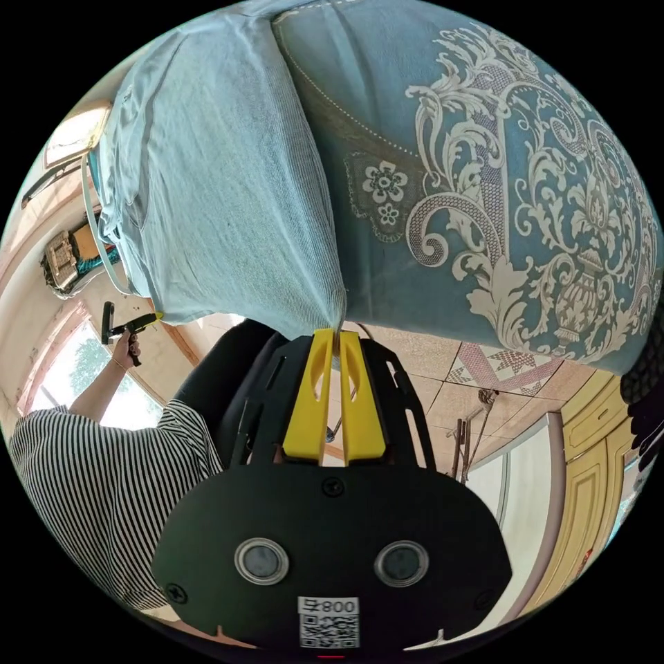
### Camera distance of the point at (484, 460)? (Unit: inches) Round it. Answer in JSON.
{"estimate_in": 53}

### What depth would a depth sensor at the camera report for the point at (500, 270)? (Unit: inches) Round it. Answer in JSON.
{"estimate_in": 5}

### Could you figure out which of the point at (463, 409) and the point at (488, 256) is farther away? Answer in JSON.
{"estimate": "point at (463, 409)"}

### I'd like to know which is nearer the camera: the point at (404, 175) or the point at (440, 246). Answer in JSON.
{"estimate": "point at (404, 175)"}

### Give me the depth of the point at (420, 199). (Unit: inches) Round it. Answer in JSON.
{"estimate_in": 5}

